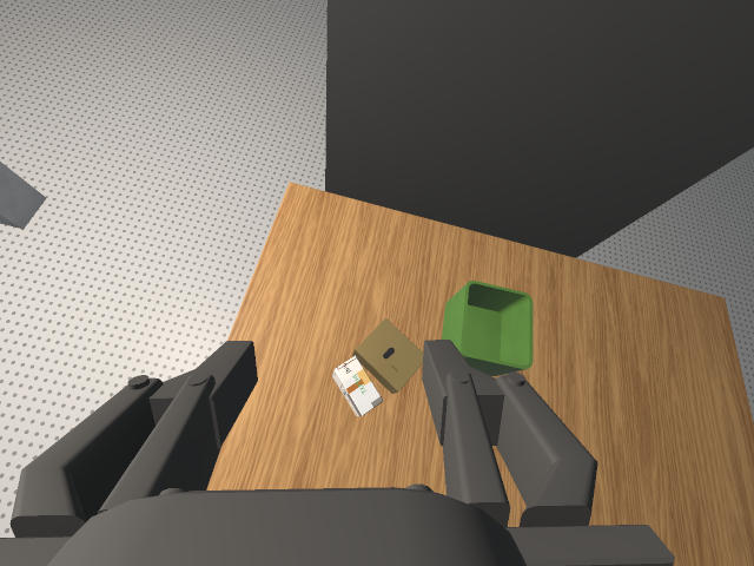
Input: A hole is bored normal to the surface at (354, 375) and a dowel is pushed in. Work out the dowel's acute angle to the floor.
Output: approximately 90 deg
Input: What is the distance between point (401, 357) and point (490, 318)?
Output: approximately 15.0 cm
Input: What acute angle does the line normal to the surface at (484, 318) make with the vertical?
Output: approximately 0 deg
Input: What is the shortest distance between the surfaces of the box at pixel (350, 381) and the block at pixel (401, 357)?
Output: approximately 1.0 cm
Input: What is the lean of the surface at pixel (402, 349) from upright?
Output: approximately 90 deg
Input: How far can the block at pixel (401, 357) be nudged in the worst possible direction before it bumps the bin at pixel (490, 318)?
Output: approximately 2.7 cm
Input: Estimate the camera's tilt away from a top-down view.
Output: approximately 23 deg
